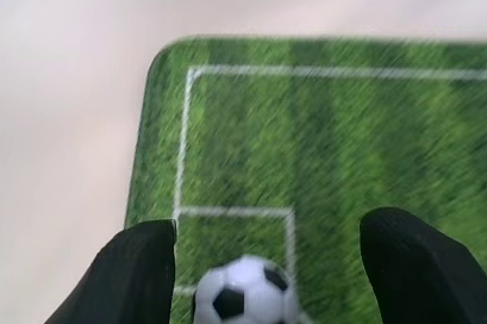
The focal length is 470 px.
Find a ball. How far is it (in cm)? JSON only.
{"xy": [245, 311], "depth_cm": 9.8}
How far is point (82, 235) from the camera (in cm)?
12.8
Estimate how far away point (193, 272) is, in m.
0.12
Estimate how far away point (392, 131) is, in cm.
13.9
